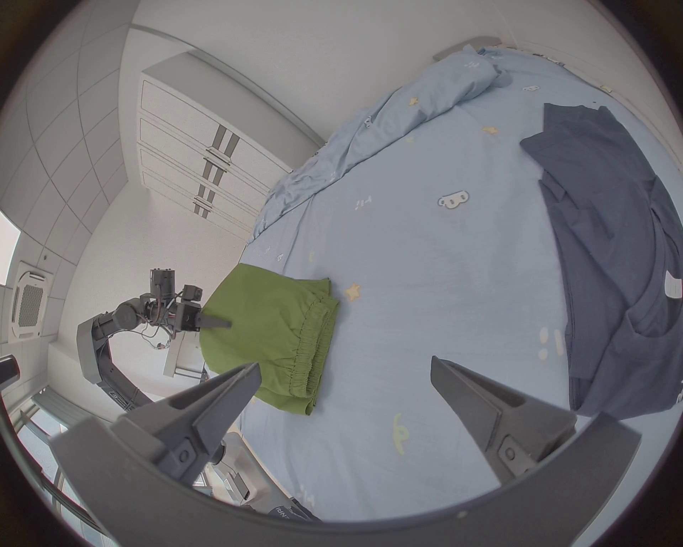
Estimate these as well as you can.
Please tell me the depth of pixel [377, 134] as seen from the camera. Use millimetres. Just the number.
495
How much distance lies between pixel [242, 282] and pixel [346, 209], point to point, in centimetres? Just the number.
32.2
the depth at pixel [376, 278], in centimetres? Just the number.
31.5
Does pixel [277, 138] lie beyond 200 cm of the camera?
no
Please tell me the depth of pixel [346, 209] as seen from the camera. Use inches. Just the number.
19.3
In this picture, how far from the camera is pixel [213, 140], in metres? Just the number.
1.027
